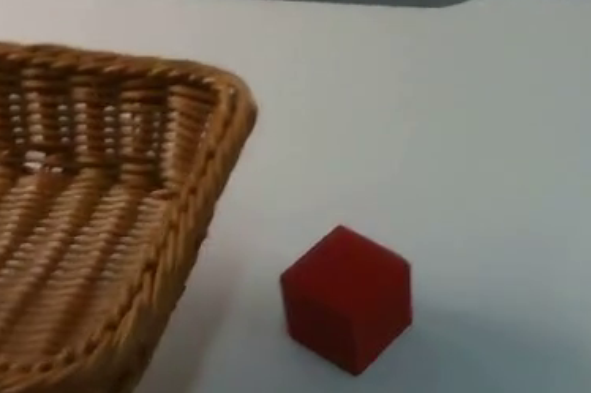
depth from camera for the red cube
I need it in centimeters. Leave out the unit.
Answer:
48.7
Could you tell me the width of the red cube (centimeters)? Leave out the unit.
Answer:
6.7
